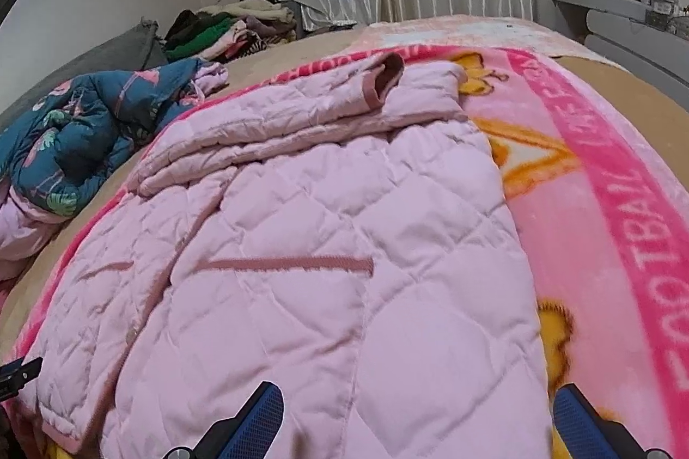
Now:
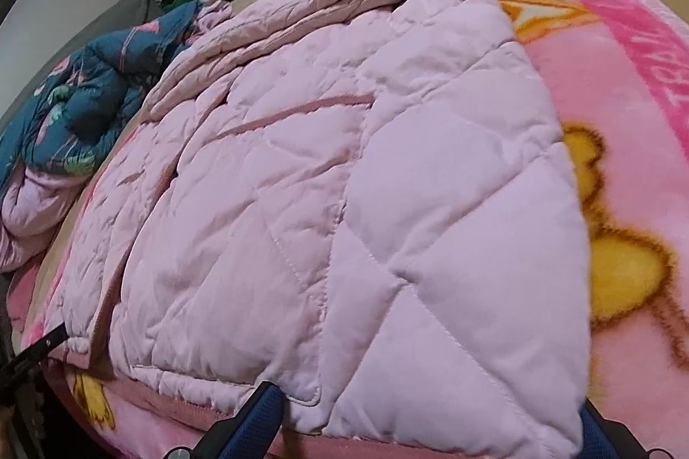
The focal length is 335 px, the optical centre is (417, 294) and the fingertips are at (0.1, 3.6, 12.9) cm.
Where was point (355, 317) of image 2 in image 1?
out of view
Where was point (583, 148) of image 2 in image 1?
[554, 327]
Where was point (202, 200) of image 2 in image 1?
[209, 345]
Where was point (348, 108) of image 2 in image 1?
[350, 275]
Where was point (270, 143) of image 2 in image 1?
[275, 299]
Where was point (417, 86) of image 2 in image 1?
[414, 260]
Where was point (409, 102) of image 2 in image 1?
[407, 279]
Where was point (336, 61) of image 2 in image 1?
[335, 204]
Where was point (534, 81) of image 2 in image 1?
[519, 261]
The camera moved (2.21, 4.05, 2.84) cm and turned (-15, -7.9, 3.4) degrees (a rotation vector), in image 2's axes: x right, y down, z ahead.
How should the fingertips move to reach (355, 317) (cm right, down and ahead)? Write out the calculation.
In image 1: out of view, so can't triangulate
Depth ≈ 10.1 cm
Right of the camera = (x - centre x) * depth / focal length = (355 - 417) * 10.1 / 335 = -1.9 cm
Down from the camera = (y - centre y) * depth / focal length = (317 - 294) * 10.1 / 335 = 0.7 cm
From the fingertips = (right, down, depth) - fingertips = (-1.9, 0.7, 10.1) - (0.1, 3.6, 12.9) = (-2.0, -2.9, -2.8) cm
Is that point where the fingertips would close? no
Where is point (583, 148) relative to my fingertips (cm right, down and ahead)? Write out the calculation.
In image 1: (554, 327)
Lens distortion: too large to triangulate
Depth ≈ 13.7 cm
Right of the camera ≈ 8.0 cm
Down from the camera ≈ -7.1 cm
From the fingertips = (right, down, depth) - fingertips = (8.0, -7.1, 13.7) - (0.1, 3.6, 12.9) = (7.9, -10.7, 0.8) cm
Is that point where the fingertips would close? no
